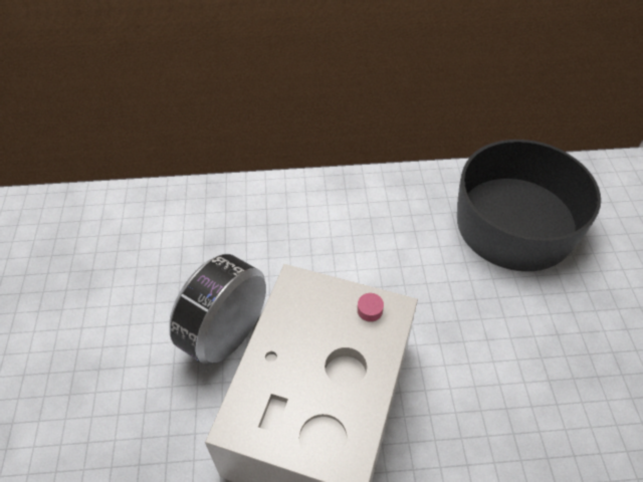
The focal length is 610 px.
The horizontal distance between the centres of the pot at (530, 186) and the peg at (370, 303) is 21 centimetres.
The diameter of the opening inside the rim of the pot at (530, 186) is 12 centimetres.
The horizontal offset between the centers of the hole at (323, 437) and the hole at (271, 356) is 7 centimetres.
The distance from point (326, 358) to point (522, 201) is 29 centimetres.
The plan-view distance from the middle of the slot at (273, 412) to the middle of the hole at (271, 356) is 4 centimetres.
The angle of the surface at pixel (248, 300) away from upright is 0 deg.
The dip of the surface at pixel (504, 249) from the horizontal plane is 84 deg.
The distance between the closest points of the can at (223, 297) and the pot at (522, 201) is 19 centimetres.
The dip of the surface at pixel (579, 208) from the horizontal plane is 83 deg.
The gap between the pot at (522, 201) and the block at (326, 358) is 11 centimetres.
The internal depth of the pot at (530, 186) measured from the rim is 5 centimetres.
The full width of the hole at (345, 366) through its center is 3 centimetres.
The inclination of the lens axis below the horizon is 52 deg.
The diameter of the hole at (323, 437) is 3 centimetres.
